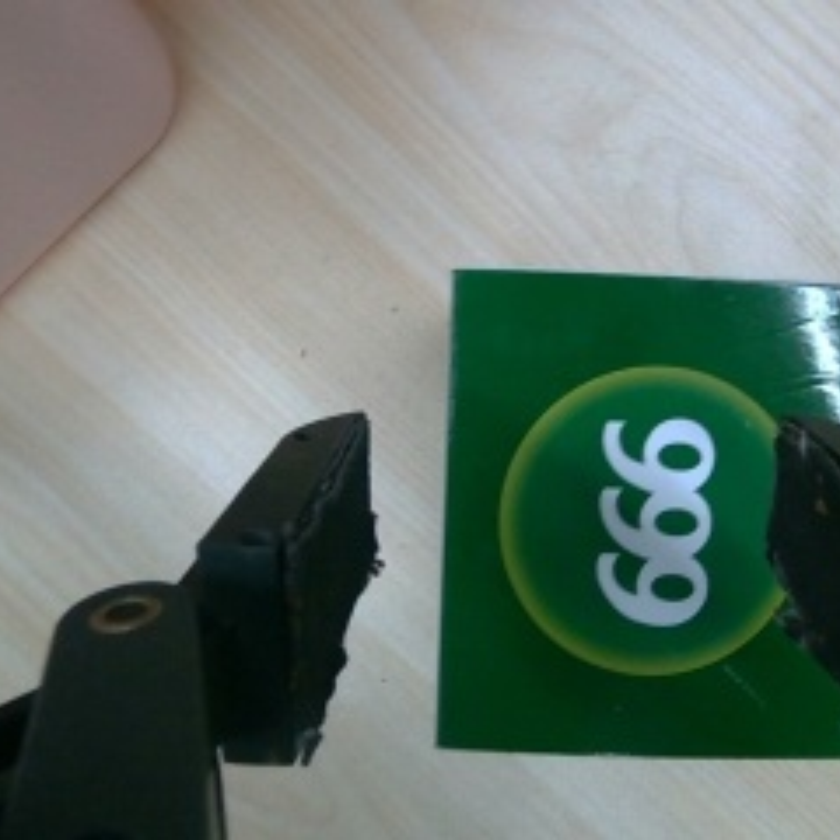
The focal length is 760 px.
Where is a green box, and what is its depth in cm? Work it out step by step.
Position in the image: (628, 376)
Endpoints: (646, 752), (666, 277)
Size in pixels = √((666 − 646)² + (752 − 277)²) = 475 px
Physical size ≈ 8.3 cm
Distance = focal length × physical size / size in pixels = 760 × 8.3 / 475 = 13.3 cm
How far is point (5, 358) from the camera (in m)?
0.201
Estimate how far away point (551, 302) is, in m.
0.130
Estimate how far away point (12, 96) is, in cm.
14.5
